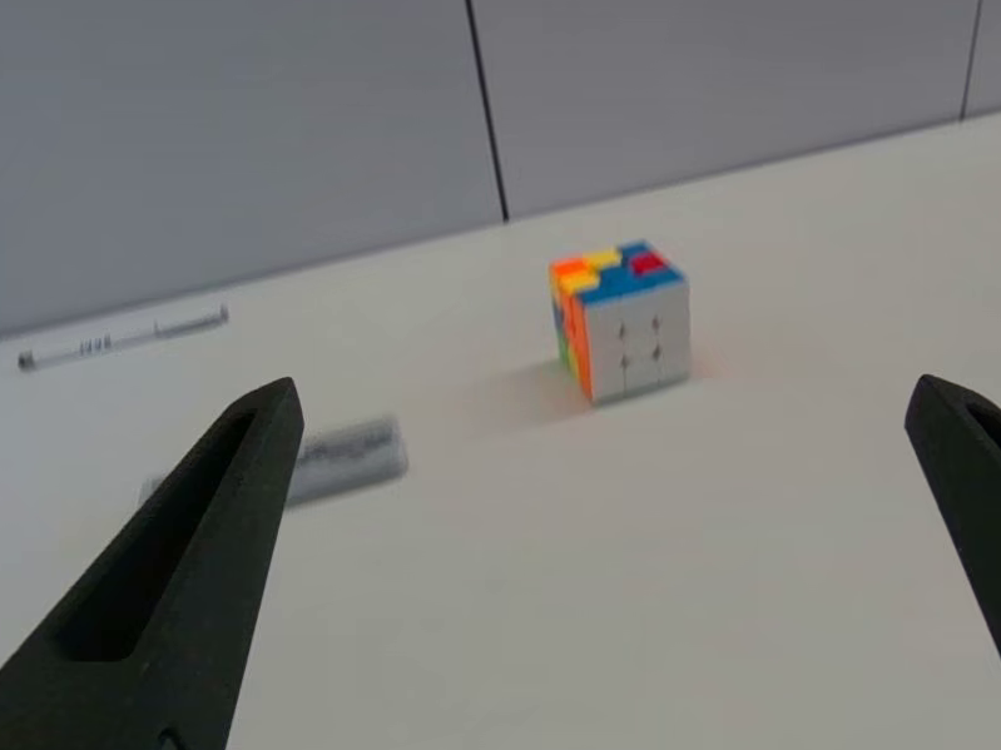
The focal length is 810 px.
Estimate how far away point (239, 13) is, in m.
0.526
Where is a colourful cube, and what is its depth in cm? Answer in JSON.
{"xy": [618, 286], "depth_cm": 39.6}
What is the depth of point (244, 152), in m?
0.572
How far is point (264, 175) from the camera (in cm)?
58.3
